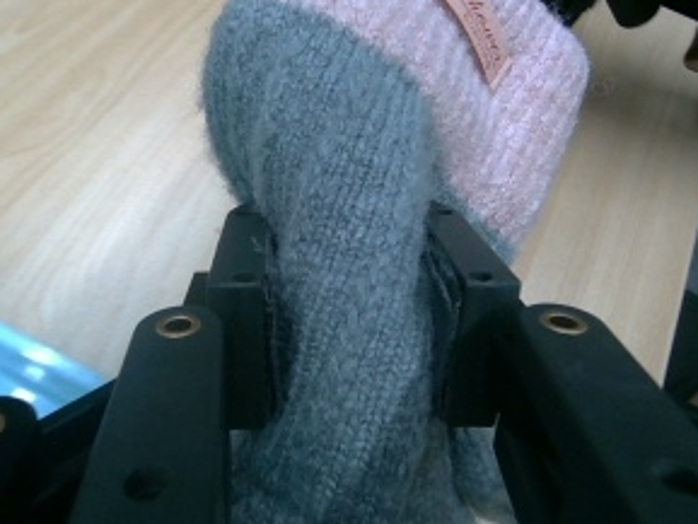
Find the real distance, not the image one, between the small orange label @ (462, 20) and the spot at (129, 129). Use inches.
9.5

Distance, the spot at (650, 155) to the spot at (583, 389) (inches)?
13.3

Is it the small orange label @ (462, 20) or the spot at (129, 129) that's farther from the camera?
spot at (129, 129)

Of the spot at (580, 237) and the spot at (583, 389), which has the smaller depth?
spot at (583, 389)

